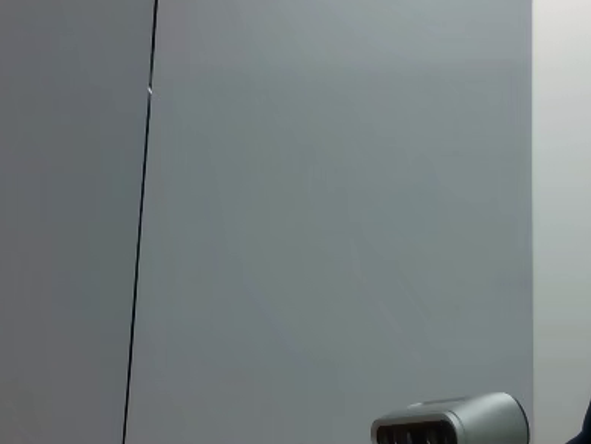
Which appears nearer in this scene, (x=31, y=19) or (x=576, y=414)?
(x=31, y=19)

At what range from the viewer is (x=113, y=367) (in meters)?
0.905

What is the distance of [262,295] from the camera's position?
92.4 cm

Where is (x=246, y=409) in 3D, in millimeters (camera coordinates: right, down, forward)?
(-48, 185, 902)

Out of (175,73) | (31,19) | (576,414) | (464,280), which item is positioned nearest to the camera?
(31,19)

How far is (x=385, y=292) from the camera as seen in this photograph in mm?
890

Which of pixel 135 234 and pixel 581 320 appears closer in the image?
pixel 135 234

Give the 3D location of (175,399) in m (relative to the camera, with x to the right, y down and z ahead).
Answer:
(-0.121, 0.179, 0.923)

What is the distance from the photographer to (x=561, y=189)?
2.467m

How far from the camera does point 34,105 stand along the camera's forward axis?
2.534 feet

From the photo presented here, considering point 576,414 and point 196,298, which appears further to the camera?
point 576,414

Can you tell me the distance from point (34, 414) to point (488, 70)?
53.1cm

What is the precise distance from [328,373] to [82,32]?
0.399m

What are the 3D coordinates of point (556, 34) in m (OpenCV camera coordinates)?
(0.686, -0.495, 2.527)

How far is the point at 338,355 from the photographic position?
0.889 m

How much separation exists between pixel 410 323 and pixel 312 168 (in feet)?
0.614

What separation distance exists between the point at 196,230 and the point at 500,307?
314 millimetres

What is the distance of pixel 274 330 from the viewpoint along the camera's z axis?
912 mm

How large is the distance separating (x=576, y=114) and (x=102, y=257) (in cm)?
185.2

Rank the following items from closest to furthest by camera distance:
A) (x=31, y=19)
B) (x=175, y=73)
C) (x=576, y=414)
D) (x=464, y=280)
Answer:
1. (x=31, y=19)
2. (x=464, y=280)
3. (x=175, y=73)
4. (x=576, y=414)

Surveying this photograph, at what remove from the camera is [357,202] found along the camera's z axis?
91.9 cm

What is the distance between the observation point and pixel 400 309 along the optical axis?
2.896 ft

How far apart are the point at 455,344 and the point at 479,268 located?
0.074m
